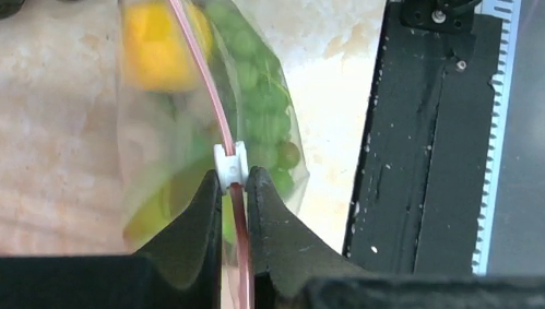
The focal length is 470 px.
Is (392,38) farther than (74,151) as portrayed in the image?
Yes

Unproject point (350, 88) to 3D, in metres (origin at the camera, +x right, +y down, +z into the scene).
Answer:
(0.074, -0.064, 0.462)

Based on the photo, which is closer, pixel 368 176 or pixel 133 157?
pixel 133 157

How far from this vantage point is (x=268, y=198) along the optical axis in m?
0.12

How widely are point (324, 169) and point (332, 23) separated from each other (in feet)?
0.48

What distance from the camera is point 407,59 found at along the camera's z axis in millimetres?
467

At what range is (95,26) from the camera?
0.44 metres

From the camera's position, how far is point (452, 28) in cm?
46.4

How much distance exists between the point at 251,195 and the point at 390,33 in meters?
0.39

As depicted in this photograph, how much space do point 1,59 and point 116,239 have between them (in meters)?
0.21

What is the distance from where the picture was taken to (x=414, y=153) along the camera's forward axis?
45.9 cm

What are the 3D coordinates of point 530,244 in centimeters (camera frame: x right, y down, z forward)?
(23.8, 8.2, 46.1)

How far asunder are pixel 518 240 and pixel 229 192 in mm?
418

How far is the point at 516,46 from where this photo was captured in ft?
1.56

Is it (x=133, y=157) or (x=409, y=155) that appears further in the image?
(x=409, y=155)

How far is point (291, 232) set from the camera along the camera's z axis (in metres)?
0.10

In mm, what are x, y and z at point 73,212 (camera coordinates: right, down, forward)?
(-184, 53, 428)

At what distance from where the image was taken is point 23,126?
429 millimetres

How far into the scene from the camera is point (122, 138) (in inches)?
16.63

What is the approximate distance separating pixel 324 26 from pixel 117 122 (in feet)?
0.73

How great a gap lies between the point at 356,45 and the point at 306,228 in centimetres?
39.7
